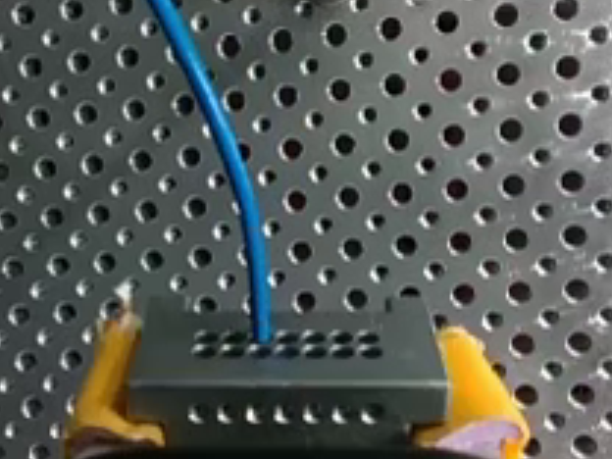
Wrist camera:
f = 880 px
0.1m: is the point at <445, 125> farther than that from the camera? yes
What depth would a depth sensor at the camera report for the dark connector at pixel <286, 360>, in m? Around 0.114m.
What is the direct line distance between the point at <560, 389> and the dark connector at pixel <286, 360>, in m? Close to 0.246m.
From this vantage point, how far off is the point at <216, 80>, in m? Looks like 0.334m.
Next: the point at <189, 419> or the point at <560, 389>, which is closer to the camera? Looks like the point at <189, 419>.
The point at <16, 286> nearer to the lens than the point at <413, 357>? no
